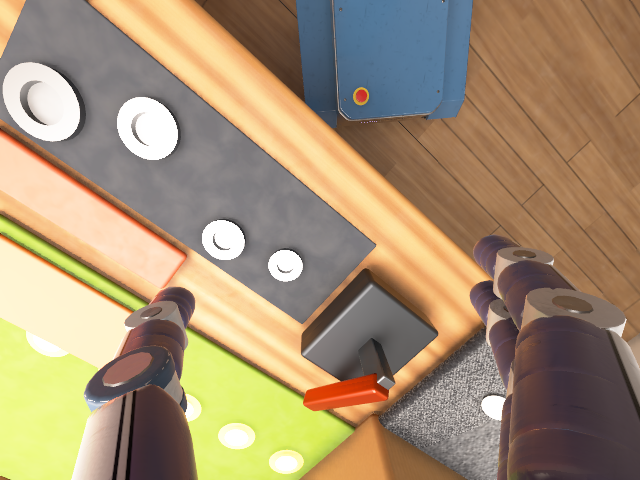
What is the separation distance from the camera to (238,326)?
482 millimetres

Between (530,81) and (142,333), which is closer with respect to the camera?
(142,333)

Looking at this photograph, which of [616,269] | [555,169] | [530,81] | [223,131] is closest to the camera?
[223,131]

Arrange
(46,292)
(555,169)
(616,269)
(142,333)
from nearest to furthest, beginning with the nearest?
1. (142,333)
2. (46,292)
3. (555,169)
4. (616,269)

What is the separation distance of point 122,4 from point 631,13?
163.5 centimetres

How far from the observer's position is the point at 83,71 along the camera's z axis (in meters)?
0.345

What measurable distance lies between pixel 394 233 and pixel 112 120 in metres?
0.448

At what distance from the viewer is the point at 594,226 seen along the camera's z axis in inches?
48.27

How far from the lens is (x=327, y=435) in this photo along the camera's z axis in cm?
55.7

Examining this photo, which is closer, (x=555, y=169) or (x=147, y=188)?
(x=147, y=188)

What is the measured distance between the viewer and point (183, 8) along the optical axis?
1.095ft

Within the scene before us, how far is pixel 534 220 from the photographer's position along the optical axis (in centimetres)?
120.5

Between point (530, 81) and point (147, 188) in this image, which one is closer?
point (147, 188)

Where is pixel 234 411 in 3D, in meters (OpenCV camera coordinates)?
(-0.172, 0.345, 0.526)

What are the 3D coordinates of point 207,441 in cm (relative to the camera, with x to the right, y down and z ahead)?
(-23.6, 42.3, 54.9)

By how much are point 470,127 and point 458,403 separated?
1.018 m

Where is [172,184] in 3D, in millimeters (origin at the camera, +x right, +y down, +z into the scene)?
(-222, -84, 394)

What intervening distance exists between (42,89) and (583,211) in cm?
179.7

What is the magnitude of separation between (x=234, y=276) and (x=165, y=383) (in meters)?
0.386

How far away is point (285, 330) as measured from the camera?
48.8cm

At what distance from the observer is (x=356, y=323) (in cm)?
41.9

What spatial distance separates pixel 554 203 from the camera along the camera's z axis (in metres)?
1.184

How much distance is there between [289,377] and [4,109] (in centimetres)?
60.6
